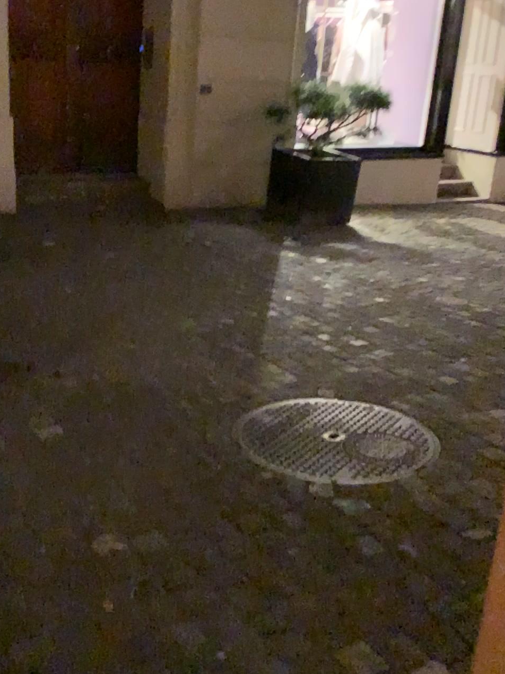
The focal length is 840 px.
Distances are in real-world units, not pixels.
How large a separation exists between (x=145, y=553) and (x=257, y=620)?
38cm

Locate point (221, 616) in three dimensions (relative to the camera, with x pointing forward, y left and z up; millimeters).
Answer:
(1953, 73, -644)

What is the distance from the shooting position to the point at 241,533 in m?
2.31

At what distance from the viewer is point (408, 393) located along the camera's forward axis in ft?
11.0

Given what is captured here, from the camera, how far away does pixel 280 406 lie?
3181 mm

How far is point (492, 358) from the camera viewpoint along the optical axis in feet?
12.6

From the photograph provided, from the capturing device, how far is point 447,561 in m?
2.20

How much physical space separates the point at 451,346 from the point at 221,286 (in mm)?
1472

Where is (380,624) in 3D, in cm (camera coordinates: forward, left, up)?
(195, -29, -66)

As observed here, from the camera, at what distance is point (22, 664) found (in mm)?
1758

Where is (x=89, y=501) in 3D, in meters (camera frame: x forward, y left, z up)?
(2.43, 0.47, -0.47)

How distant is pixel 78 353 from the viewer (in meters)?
3.66

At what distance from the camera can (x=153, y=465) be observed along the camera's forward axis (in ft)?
8.76

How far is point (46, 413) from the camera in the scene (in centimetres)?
302
